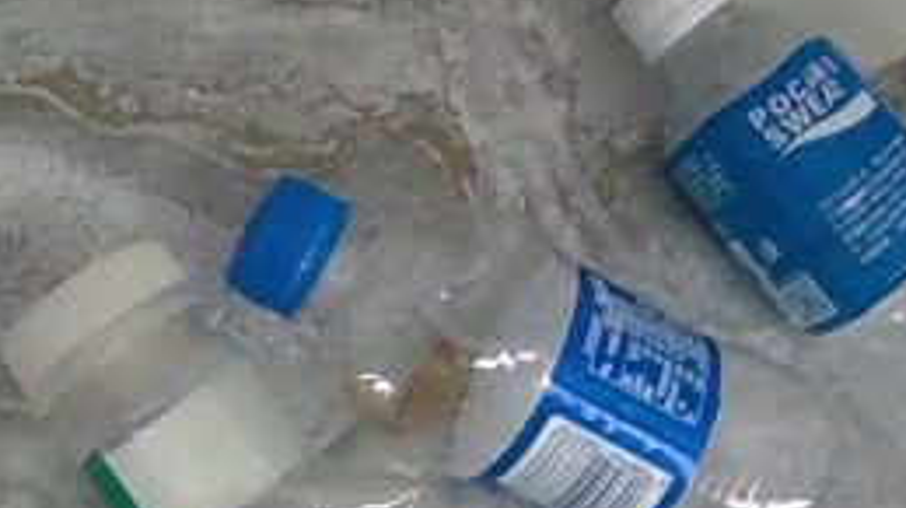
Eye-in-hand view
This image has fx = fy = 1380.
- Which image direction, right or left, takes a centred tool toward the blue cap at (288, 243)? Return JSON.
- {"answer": "left"}
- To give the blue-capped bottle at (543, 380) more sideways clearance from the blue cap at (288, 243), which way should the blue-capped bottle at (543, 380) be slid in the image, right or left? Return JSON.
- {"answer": "right"}
